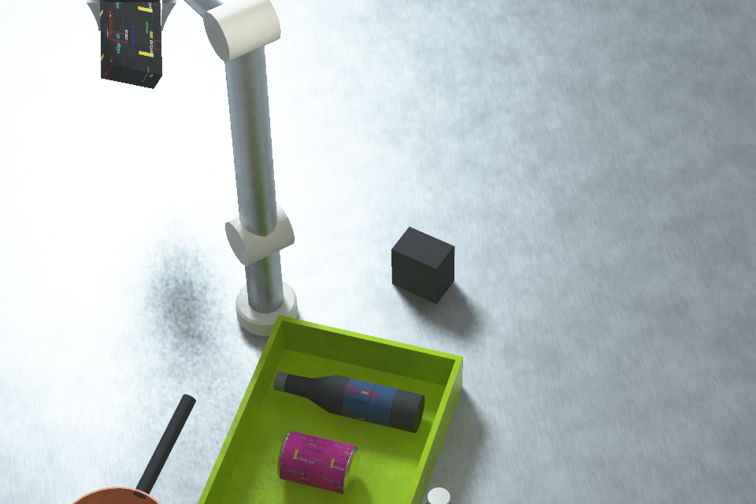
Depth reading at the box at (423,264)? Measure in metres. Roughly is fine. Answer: 3.4 m
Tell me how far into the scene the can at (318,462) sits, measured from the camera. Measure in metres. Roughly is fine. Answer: 3.2 m
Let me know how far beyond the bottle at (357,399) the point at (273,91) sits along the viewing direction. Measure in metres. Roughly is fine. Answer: 0.5 m
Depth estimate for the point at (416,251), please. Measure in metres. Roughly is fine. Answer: 3.4 m
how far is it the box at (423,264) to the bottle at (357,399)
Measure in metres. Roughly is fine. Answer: 0.3 m
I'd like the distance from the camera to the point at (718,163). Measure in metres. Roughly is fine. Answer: 3.7 m
